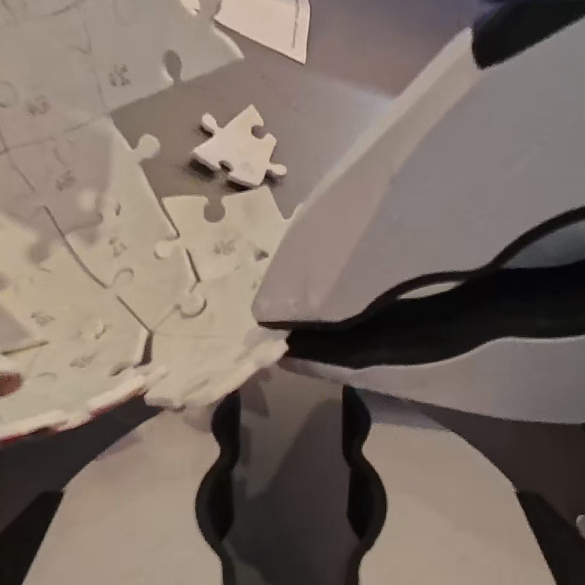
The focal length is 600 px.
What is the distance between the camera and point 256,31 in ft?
0.923

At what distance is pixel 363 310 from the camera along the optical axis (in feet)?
0.321

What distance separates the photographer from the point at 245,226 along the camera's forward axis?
0.481 ft

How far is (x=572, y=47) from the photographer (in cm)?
7.5

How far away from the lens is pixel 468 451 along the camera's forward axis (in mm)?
99

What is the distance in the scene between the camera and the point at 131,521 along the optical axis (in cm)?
8.3

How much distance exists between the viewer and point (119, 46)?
15.7cm

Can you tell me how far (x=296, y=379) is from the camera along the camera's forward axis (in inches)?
7.50

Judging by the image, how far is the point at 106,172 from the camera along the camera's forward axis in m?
0.162
